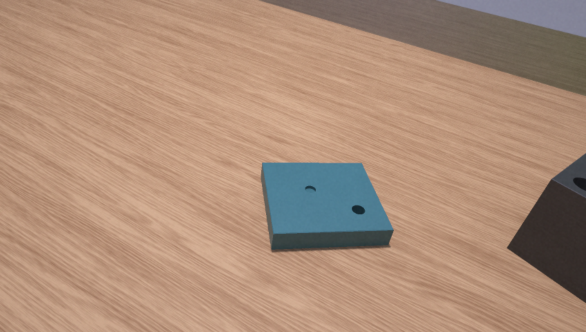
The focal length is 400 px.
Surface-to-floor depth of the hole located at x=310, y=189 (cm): 0.3
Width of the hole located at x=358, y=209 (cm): 1.2
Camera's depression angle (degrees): 36
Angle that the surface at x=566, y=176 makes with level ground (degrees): 0
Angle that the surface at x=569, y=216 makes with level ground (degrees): 90
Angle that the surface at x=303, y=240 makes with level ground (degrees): 90
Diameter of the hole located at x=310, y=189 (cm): 1.0
